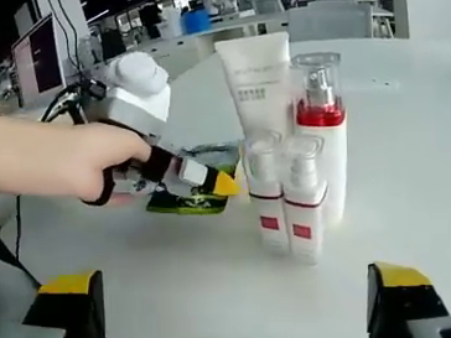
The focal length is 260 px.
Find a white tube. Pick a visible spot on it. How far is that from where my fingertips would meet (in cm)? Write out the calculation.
Where the fingertips would meet: at (256, 260), depth ≈ 12.8 cm
White tube: at (254, 62), depth ≈ 19.3 cm
Forward = object depth - fingertip depth = 19.3 - 12.8 = 6.5 cm
Right of the fingertips ≈ 0.4 cm
Down from the fingertips ≈ -12.7 cm
Straight-line distance = √(forward² + right² + down²) = √(6.5² + 0.4² + (-12.7)²) = 14.3 cm
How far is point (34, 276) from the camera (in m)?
0.258
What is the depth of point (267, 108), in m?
0.208
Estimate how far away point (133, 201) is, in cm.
36.1
